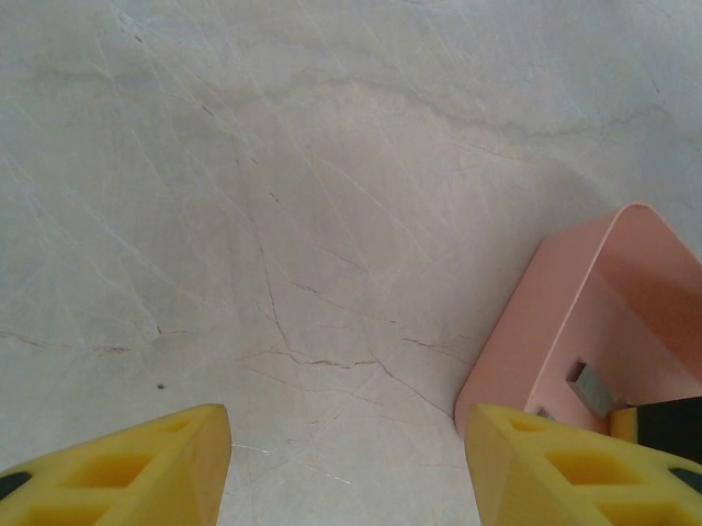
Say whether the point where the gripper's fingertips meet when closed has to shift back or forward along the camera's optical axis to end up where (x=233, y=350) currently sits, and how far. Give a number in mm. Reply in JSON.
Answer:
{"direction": "forward", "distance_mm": 58}

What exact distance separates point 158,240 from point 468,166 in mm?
139

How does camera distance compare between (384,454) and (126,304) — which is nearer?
(126,304)

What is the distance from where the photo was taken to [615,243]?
20.6cm

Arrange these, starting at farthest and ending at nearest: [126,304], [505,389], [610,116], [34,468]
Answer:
[610,116], [505,389], [126,304], [34,468]

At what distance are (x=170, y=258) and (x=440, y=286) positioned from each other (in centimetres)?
11.0

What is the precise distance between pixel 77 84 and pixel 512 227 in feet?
0.616

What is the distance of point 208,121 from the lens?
15.6 centimetres

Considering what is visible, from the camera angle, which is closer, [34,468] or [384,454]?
[34,468]

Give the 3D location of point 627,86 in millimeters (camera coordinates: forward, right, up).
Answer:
(260, 173, 109)

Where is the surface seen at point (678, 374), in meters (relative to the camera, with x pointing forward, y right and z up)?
(0.246, 0.193, -0.063)

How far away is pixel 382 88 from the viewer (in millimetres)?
187

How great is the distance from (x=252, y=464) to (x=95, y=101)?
0.134 m

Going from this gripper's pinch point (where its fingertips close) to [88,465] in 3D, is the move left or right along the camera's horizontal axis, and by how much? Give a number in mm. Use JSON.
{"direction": "left", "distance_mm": 41}

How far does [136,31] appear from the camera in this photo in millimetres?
149

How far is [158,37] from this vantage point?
0.498ft

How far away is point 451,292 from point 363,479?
0.085 metres

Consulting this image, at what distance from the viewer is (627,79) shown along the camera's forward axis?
0.260 m

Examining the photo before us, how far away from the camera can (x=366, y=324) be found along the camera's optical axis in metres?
0.173

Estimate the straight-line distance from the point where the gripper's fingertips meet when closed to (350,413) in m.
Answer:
0.076

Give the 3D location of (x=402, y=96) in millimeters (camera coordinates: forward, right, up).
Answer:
(191, 25, 75)

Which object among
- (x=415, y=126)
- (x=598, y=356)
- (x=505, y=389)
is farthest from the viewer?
(x=598, y=356)

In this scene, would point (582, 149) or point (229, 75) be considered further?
point (582, 149)

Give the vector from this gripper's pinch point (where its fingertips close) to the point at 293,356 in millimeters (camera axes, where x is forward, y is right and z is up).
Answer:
(66, -20, 1)

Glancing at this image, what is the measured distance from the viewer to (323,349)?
0.164 m

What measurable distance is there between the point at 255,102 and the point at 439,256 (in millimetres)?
99

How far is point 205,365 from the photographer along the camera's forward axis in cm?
14.7
